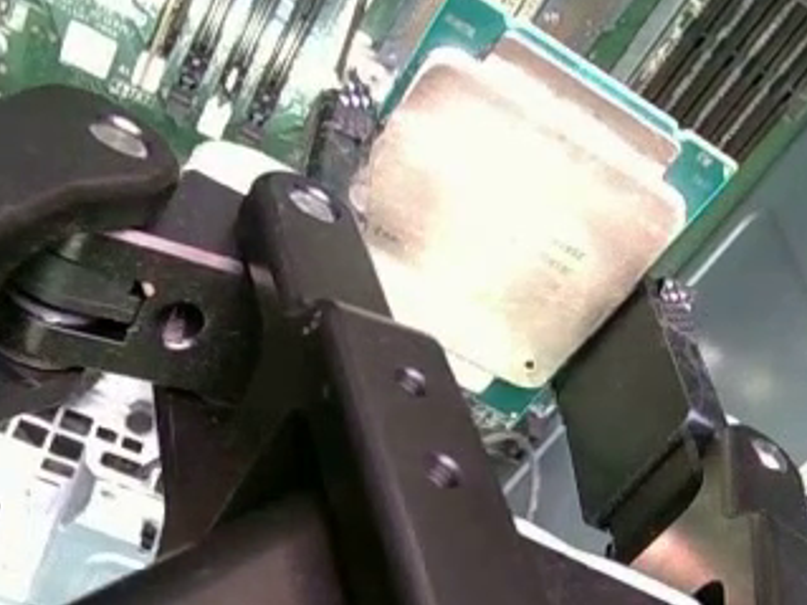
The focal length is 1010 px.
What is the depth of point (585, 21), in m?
0.263
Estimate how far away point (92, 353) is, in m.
0.104
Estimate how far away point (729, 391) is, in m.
0.275
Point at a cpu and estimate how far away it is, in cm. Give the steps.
Location: (532, 186)
Edges: (380, 123), (626, 292)
Size in pixels = √((626 − 380)² + (292 − 123)²) = 298 px
Actual size ≈ 4.4 cm
Distance from the camera = focal length × actual size / size in pixels = 1010 × 4.4 / 298 = 14.9 cm
